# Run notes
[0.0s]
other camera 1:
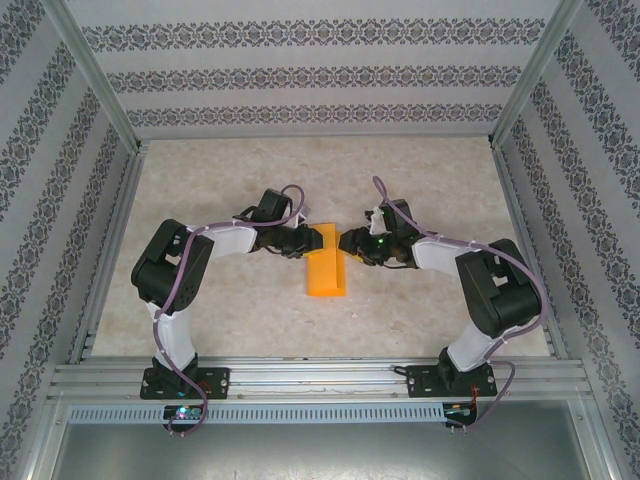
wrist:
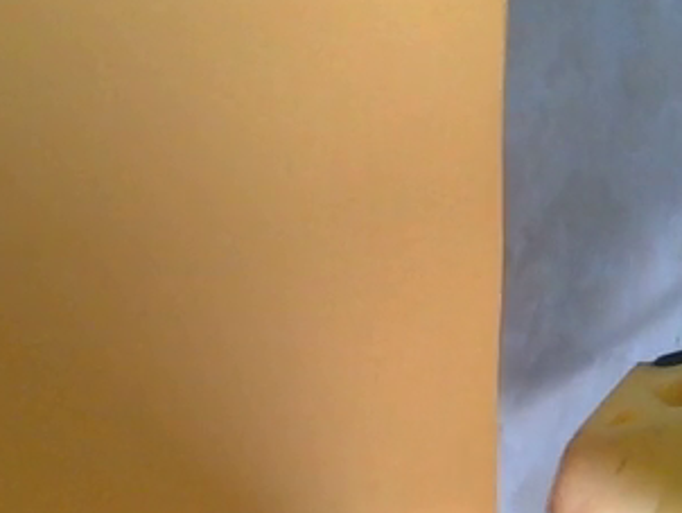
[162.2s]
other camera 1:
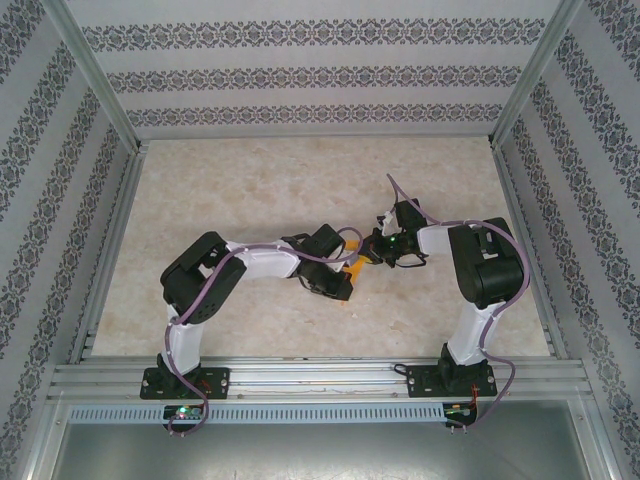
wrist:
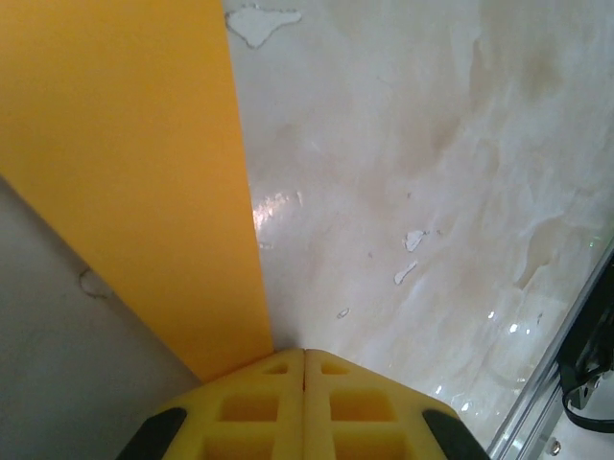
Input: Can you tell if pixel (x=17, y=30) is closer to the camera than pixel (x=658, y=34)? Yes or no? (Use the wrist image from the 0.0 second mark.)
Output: Yes.
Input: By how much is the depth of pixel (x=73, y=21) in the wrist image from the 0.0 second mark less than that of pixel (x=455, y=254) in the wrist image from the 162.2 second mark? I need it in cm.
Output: 5.1 cm.
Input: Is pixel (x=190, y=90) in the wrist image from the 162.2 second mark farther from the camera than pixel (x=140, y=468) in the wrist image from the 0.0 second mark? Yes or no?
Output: No.
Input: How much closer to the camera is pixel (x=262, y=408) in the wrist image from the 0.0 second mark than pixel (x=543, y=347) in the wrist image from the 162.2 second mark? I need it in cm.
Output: 11.3 cm.
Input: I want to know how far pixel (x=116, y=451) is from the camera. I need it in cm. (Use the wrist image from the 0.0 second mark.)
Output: 8.2 cm.
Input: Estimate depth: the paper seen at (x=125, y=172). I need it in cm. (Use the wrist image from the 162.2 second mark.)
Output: 5.5 cm.
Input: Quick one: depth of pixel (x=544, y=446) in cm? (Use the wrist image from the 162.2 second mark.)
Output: 24.9 cm.
